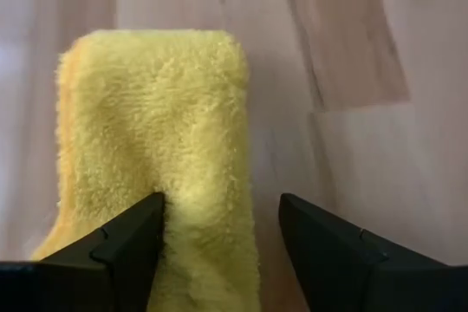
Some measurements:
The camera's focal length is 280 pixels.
> Is the fluffy yellow towel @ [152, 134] less than 9.1cm from the gripper's fingertips? Yes or no?
Yes
